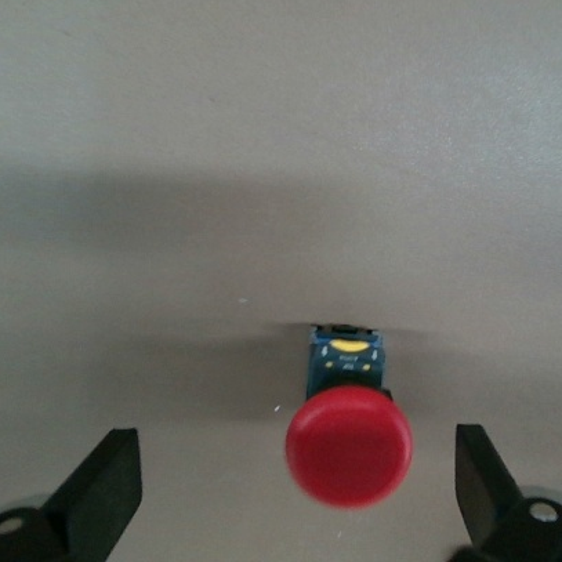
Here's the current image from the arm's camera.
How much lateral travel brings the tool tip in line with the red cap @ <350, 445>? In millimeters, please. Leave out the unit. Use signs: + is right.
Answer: 15
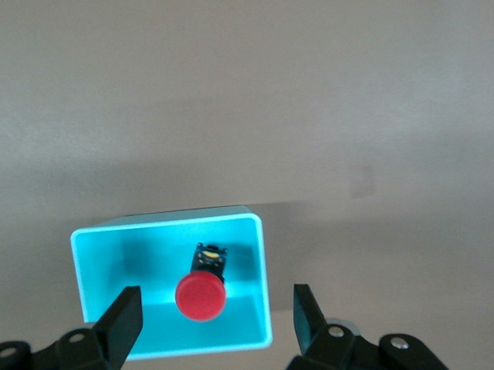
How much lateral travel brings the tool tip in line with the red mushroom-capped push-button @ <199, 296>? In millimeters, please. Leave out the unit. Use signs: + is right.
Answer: -18
